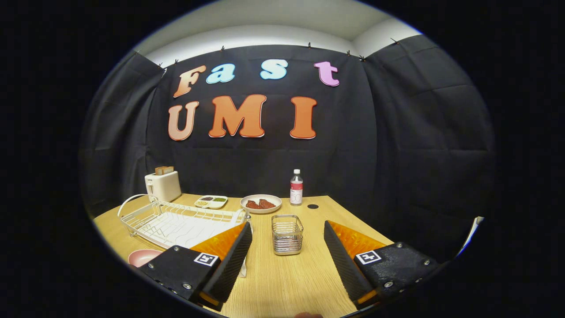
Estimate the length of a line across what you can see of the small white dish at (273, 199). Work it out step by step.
Actual span ~ 19.6 cm
Edges: (240, 204), (281, 204)
Span in pixels = 281 - 240 = 41 px
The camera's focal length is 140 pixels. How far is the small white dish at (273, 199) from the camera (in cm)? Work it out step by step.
Depth = focal length * actual span / span in pixels = 140 * 19.6 / 41 = 66.9 cm
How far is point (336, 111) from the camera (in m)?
0.851
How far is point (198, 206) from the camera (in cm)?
57.2
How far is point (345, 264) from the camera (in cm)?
6.7
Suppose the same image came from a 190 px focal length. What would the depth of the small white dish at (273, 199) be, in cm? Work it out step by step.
Depth = focal length * actual span / span in pixels = 190 * 19.6 / 41 = 90.8 cm
